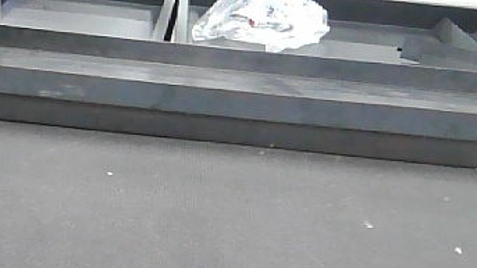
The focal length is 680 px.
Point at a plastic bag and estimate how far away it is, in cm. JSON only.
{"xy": [251, 13], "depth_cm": 153.9}
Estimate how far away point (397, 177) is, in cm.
86.5
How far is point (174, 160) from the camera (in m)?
0.85
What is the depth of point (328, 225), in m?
0.76
